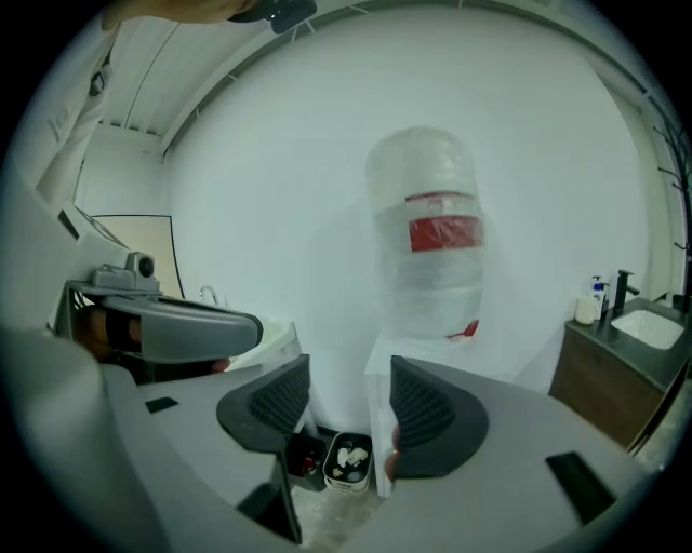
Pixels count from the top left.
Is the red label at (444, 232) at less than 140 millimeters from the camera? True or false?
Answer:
False
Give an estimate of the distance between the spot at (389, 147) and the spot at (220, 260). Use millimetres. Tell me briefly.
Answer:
Around 1060 millimeters.
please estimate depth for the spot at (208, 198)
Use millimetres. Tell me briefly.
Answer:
It's roughly 838 millimeters from the lens.
